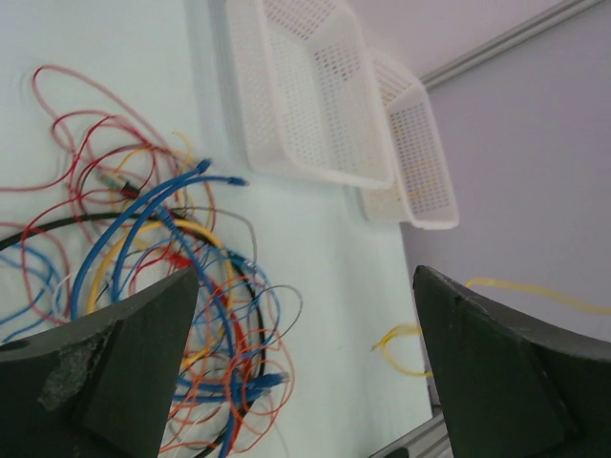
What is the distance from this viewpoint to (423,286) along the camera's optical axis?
13.8cm

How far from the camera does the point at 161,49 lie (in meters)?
0.45

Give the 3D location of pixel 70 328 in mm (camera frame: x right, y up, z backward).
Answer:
(-56, -23, -86)

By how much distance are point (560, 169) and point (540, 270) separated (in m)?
0.20

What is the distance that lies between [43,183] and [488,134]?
79.6 centimetres

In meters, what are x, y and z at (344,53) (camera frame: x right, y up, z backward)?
(0.063, 0.318, -0.664)

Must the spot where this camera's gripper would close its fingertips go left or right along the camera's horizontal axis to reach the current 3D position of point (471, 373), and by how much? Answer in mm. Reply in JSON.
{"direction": "right", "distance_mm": 45}

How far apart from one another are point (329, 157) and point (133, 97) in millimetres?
340

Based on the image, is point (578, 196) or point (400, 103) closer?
point (578, 196)

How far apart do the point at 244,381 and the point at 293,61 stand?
52.4cm

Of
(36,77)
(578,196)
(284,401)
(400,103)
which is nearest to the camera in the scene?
(36,77)

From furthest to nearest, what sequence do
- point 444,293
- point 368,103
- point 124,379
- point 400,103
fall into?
point 400,103
point 368,103
point 444,293
point 124,379

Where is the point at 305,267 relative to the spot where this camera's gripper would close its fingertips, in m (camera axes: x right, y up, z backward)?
(-0.002, -0.035, -0.403)

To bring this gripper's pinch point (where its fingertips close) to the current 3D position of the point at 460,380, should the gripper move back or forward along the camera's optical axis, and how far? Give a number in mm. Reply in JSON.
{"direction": "back", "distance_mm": 44}

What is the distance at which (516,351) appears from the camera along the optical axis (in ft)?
0.25

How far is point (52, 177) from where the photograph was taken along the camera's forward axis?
327 mm

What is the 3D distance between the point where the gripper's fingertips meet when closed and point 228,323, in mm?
274

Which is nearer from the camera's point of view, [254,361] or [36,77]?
[36,77]

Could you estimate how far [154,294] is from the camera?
0.366ft

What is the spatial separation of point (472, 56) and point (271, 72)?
1.908 ft

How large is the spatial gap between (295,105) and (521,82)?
19.41 inches

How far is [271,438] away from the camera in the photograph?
43.5 centimetres

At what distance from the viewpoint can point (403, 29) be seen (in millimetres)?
723

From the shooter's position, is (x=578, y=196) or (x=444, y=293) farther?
(x=578, y=196)

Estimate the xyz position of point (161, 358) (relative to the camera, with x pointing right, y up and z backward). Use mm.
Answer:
(-45, -39, -113)

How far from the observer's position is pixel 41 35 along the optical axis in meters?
0.35

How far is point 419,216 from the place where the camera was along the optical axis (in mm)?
845
